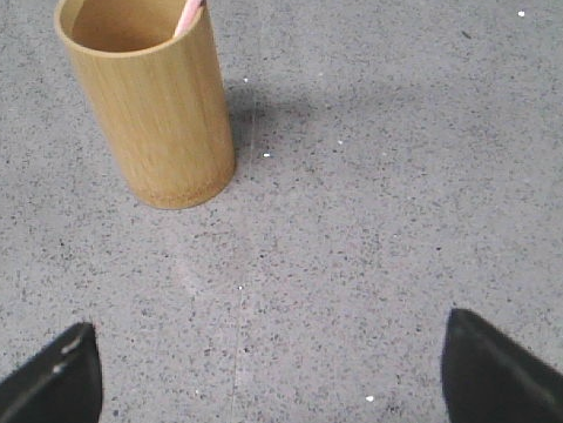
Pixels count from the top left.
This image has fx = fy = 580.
> Is the cup further left than the gripper is? True or false?
true
> how far do the fingers have to go forward to get to the cup
I need it in m.
0.198
> How much higher or lower than the tool line is the cup, as seen by the wrist camera in m? Use signs: + is up.
+0.023
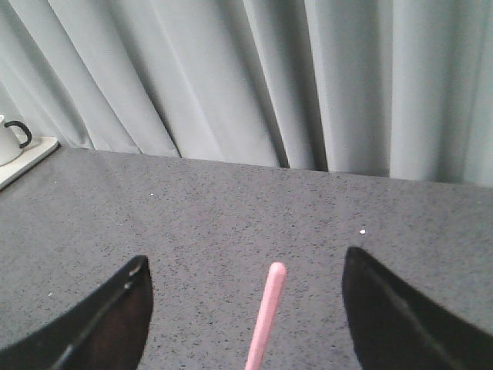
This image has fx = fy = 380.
> how far do the fingers have to go forward to get to the pale pink chopstick
I need it in m.
0.045
> How much higher or lower than the tool line is the pale pink chopstick, as seen by the wrist camera in m? Positive means up.
-0.034
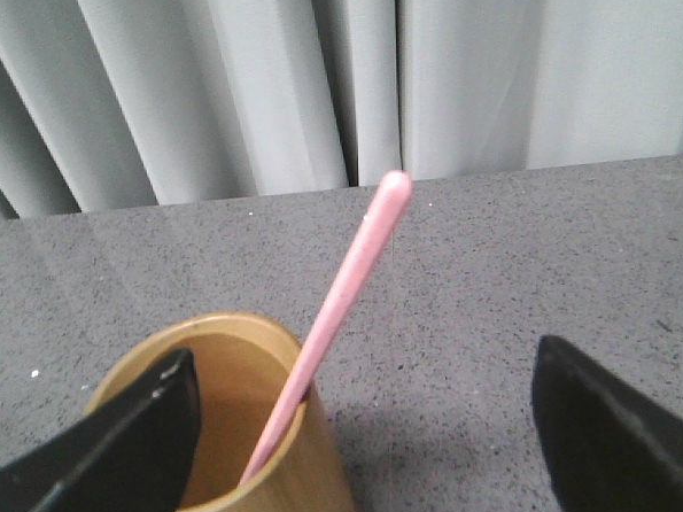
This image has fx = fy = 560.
> how far do the fingers have to go forward to get to the pale pink chopstick
I need it in m.
0.026
> How much higher or lower than the tool line is the pale pink chopstick, as seen by the wrist camera in m? Positive means up.
+0.032
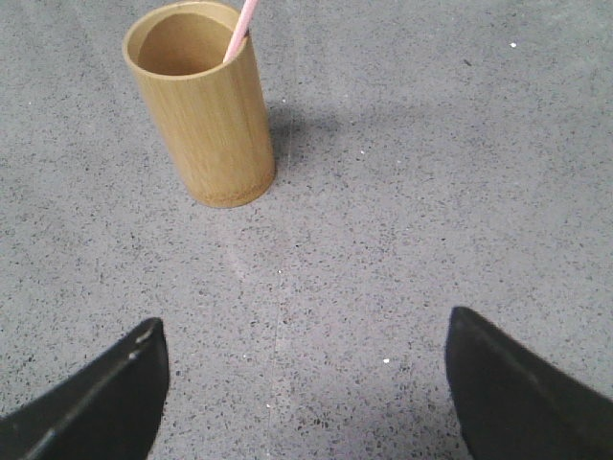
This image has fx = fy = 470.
> how far do the fingers have to go forward to get to the bamboo cylinder
I need it in m.
0.196
> How much higher or lower than the tool line is the pale pink chopstick, as seen by the wrist camera in m? Positive means up.
+0.067
